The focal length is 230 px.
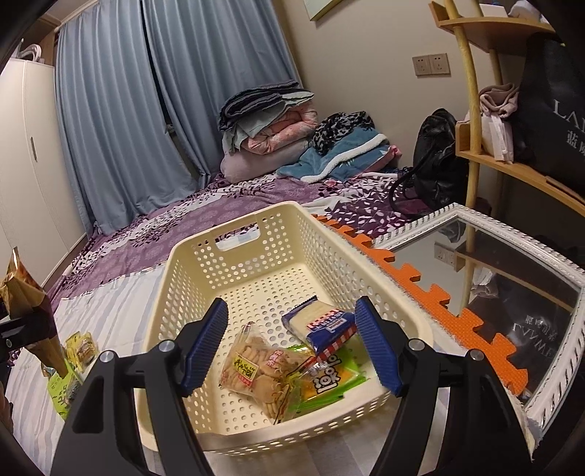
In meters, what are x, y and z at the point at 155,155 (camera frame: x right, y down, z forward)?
(-0.910, -0.576, 1.230)

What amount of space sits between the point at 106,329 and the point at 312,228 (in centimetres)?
46.4

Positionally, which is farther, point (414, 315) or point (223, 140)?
point (223, 140)

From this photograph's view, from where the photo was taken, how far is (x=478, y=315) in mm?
196

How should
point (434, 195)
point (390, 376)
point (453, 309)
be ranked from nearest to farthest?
1. point (390, 376)
2. point (453, 309)
3. point (434, 195)

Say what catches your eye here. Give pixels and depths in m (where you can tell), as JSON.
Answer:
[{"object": "green-and-yellow packet", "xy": [333, 377], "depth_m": 0.163}, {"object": "white-framed mirror", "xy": [512, 286]}, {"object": "blue-and-white wafer pack", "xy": [322, 322], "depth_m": 0.192}, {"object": "basket", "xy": [176, 278], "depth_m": 0.255}, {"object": "clear biscuit pack", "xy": [256, 370]}]

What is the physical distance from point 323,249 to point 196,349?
18.4 centimetres

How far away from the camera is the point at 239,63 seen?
1.24 m

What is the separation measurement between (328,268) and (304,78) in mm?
1713

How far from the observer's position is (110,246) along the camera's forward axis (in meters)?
1.03

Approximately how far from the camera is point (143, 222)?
1.22 metres

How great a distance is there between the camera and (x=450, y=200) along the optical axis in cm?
51.5

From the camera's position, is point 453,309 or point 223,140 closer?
point 453,309

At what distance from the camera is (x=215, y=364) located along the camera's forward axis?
0.754 feet

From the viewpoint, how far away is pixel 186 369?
64mm

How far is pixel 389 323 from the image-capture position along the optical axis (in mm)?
88

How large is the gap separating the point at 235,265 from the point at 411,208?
21.78 inches

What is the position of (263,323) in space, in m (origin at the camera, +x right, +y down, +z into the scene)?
(-0.036, 0.105, 0.276)
